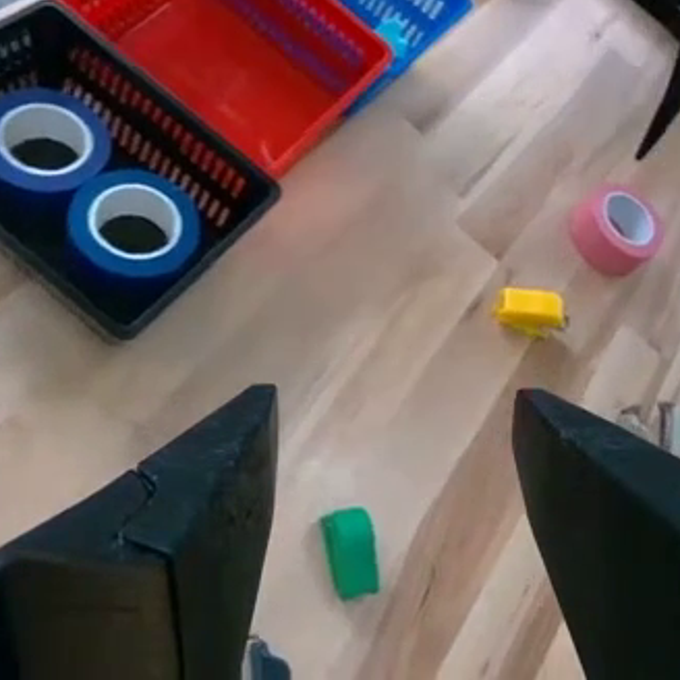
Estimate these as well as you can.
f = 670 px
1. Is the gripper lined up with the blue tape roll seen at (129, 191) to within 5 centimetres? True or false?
False.
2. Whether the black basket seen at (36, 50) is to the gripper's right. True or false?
False.
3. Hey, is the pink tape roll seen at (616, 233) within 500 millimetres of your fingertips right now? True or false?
True.
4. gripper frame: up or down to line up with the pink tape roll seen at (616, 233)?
down
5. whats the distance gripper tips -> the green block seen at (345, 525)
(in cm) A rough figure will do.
21
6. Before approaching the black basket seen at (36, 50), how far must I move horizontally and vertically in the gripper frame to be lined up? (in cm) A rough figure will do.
left by 17, up by 7
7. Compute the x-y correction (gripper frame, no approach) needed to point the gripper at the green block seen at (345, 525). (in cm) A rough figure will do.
left by 1, down by 14
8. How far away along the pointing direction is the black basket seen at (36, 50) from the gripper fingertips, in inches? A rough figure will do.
11
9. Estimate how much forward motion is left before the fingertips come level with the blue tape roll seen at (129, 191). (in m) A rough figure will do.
0.24
